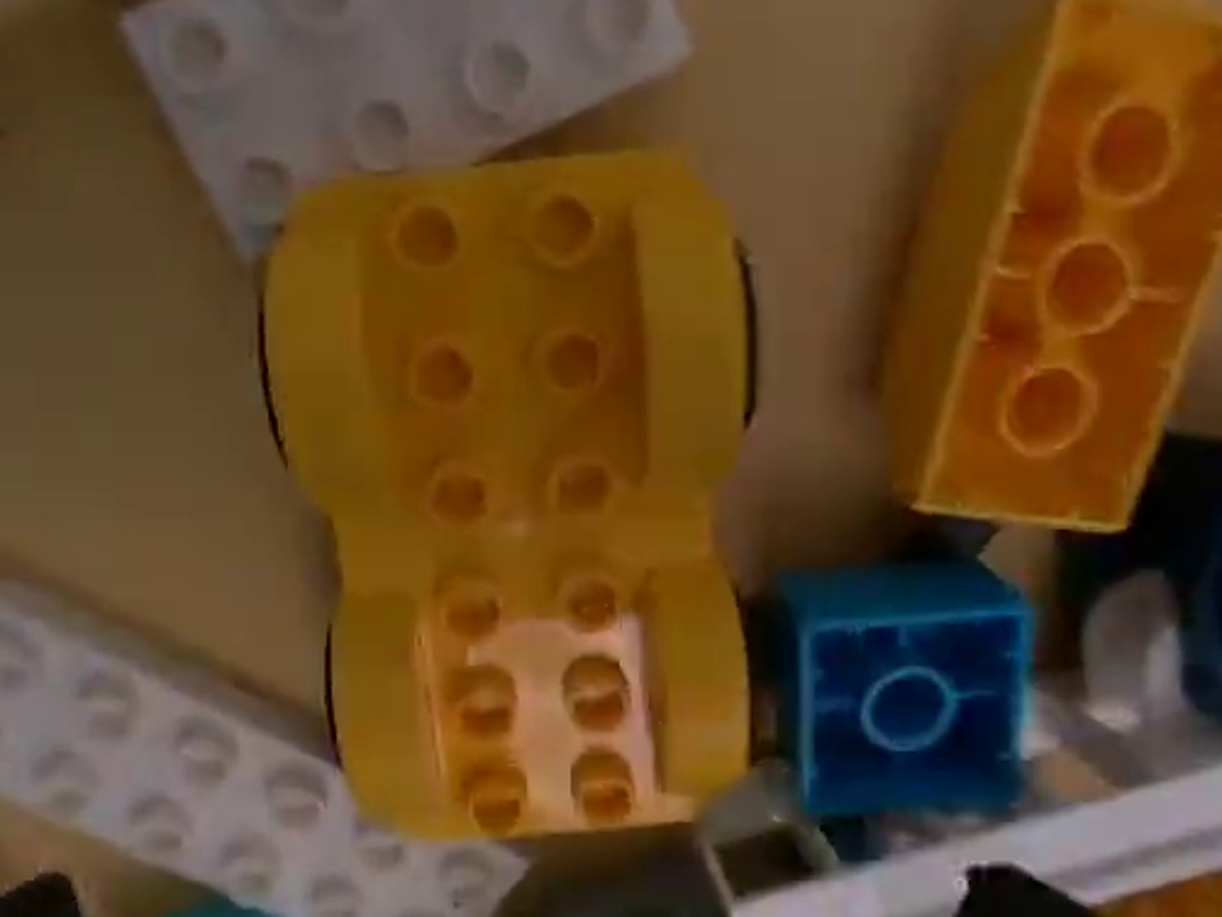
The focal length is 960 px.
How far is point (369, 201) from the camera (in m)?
0.116
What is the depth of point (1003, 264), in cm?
12.5
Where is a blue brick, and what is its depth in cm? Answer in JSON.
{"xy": [911, 696], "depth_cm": 14.0}
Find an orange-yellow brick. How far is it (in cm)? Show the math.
Location: (1089, 262)
Endpoints: (925, 202), (1203, 302)
Size in pixels = sqrt((1203 - 925)^2 + (302 - 202)^2) = 295 px
Actual size: about 3.8 cm
Distance from the camera = focal length * actual size / size in pixels = 960 * 3.8 / 295 = 12.4 cm
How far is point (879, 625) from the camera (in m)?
0.135
